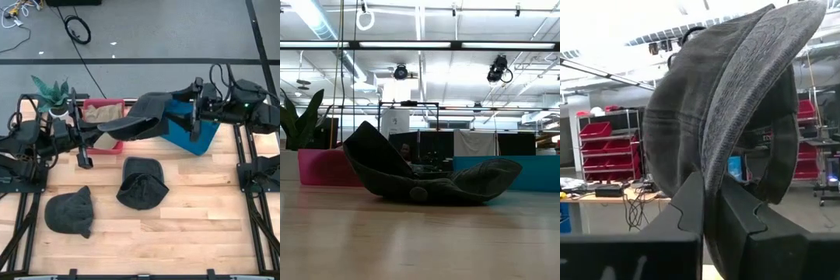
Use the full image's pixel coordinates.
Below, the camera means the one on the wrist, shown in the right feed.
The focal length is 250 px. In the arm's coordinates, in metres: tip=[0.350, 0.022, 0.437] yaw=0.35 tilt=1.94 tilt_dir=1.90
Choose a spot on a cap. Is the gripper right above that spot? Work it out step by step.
Cap: at (708, 183)
Where the gripper would land: (708, 186)
Gap right in the picture ≈ -0.001 m
Gap up in the picture ≈ -0.019 m
Picture right, in the arm's axes = (cos(yaw), sin(yaw)) = (cos(0.35), sin(0.35)) = (0.939, 0.343)
Picture up, in the arm's axes = (-sin(yaw), cos(yaw)) = (-0.343, 0.939)
Move = gap right × picture right + gap up × picture up = -0.001 × (0.939, 0.343) + (-0.019) × (-0.343, 0.939) = (0.006, -0.018) m
New position = tip + move = (0.350, 0.022) + (0.006, -0.018) = (0.356, 0.004) m
Distance to move = √(0.006² + (-0.018)²) = 0.019 m
Lined up (within 0.02 m)? 0.019 < 0.02, so yes
